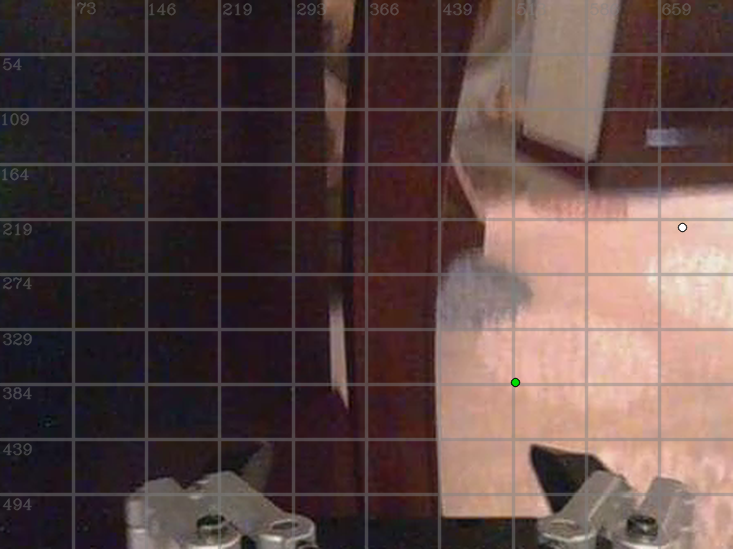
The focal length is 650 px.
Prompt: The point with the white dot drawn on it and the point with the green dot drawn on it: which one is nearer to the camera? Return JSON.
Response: {"result": "point with the green dot drawn on it"}

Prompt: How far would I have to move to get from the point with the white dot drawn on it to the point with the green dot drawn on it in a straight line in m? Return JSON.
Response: {"result_m": 0.91}

